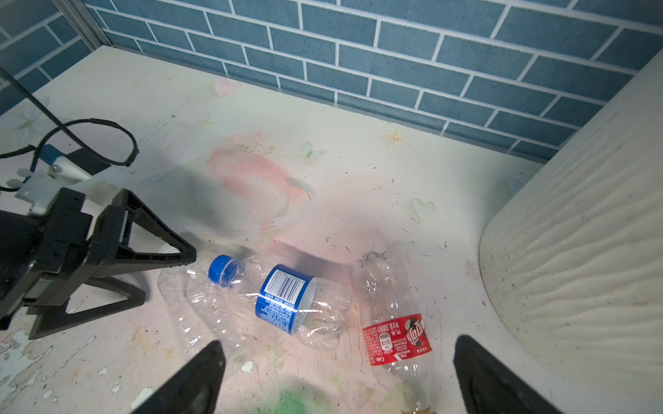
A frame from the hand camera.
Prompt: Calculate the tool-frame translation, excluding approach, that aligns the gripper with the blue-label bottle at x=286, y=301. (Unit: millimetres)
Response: left 46 mm, down 80 mm

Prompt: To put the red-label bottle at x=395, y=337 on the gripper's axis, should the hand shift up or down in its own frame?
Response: down

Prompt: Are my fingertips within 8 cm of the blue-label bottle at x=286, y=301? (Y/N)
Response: N

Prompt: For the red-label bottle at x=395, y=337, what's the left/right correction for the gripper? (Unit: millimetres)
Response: right 54 mm

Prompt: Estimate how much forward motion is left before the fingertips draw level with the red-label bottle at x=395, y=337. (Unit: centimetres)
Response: about 7.9 cm

